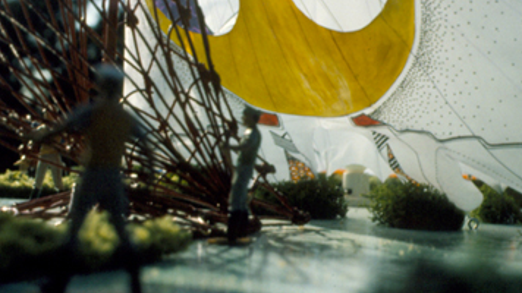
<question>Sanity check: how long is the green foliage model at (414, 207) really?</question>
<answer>That's around 28 millimeters.</answer>
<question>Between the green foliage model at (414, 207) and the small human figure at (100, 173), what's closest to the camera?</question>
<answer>I'd say the small human figure.</answer>
